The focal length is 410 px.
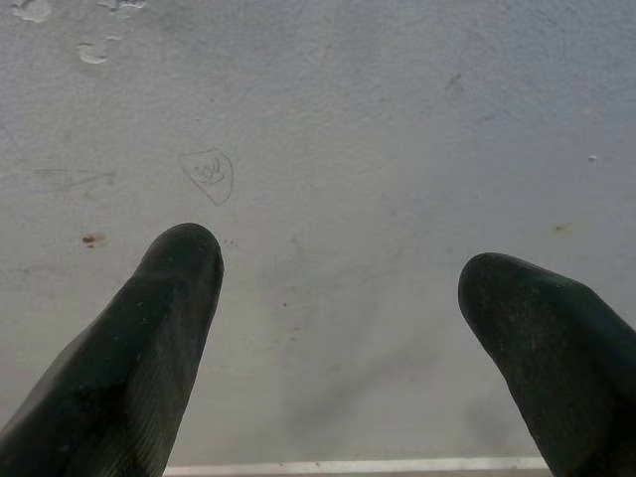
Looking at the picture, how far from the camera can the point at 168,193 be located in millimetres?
239

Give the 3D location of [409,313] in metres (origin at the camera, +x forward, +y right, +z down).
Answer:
(0.331, 0.076, 0.063)

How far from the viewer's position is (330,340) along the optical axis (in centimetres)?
35.6

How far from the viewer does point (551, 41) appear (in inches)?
7.25

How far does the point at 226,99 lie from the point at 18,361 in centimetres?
33.7

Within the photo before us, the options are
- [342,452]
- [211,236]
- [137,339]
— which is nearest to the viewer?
[137,339]

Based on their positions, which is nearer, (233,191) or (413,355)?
(233,191)

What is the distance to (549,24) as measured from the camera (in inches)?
7.07

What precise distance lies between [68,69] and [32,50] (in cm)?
1.5

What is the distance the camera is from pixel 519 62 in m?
0.191

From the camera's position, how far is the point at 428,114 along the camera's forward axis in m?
0.210

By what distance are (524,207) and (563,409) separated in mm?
211

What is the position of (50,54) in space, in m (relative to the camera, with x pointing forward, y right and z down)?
(0.183, -0.122, -0.084)

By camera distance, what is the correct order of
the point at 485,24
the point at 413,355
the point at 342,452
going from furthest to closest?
1. the point at 342,452
2. the point at 413,355
3. the point at 485,24

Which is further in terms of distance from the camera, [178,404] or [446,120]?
[446,120]

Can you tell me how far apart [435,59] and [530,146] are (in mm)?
78

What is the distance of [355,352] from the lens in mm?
370

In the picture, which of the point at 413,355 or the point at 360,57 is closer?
the point at 360,57

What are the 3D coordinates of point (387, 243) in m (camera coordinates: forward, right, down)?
(0.275, 0.047, 0.004)

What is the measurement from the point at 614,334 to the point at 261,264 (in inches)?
9.47

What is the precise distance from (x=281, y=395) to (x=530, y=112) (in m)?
0.353

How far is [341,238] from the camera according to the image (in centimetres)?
27.1

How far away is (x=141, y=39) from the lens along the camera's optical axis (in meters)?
0.180
